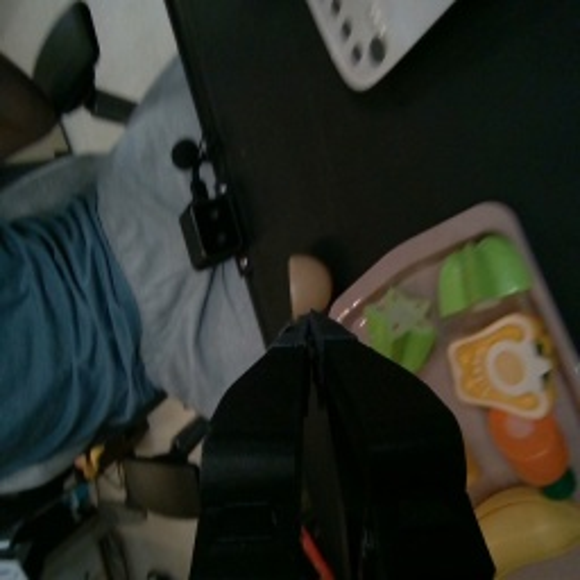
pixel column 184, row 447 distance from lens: 26.3 inches
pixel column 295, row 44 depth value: 12.1 inches
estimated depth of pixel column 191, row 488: 22.7 inches
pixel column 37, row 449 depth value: 22.0 inches
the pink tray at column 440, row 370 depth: 10.4 inches
